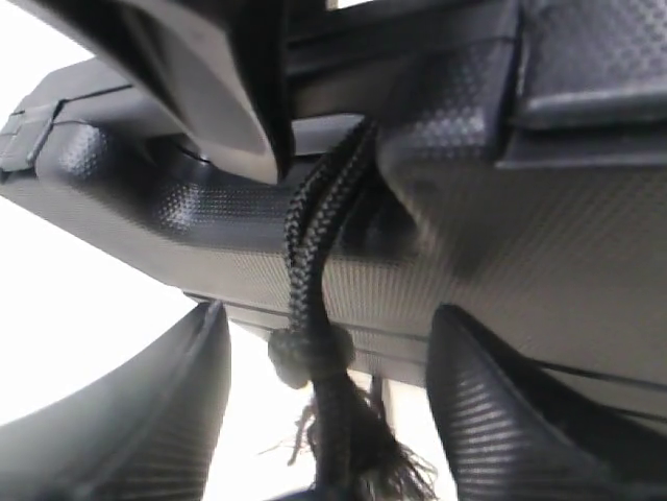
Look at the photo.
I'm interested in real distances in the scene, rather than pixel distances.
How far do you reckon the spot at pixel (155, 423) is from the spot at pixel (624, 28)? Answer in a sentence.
From the spot at pixel (155, 423) to the spot at pixel (624, 28) it is 0.084 metres.
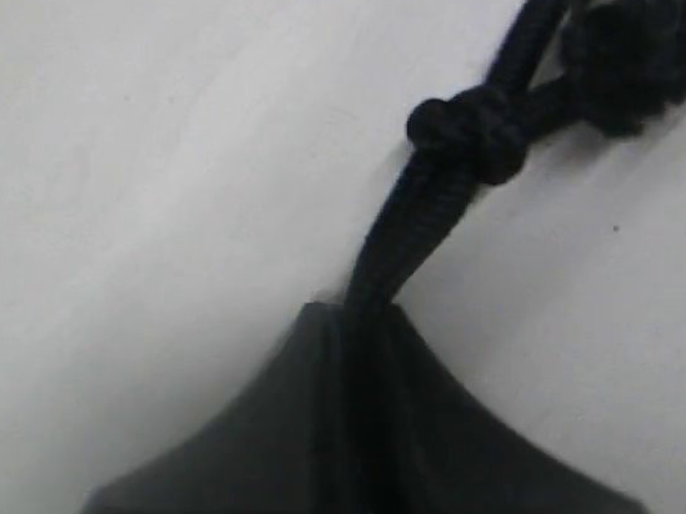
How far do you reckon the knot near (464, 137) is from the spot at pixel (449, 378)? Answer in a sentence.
From the knot near (464, 137) to the spot at pixel (449, 378) it is 0.047 metres.
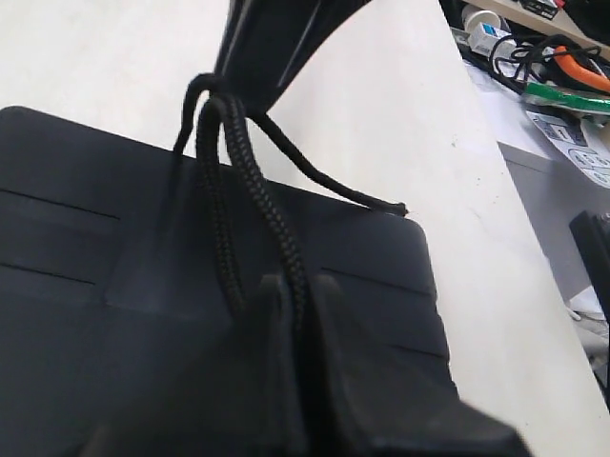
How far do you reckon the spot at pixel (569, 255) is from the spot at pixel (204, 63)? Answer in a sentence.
From the spot at pixel (569, 255) to the spot at pixel (204, 63) it is 0.900 metres.
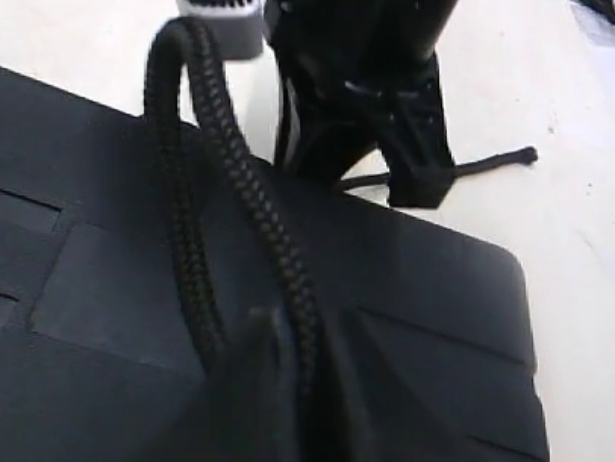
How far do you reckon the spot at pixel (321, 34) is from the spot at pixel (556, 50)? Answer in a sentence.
From the spot at pixel (321, 34) to the spot at pixel (556, 50) it is 0.408 metres.
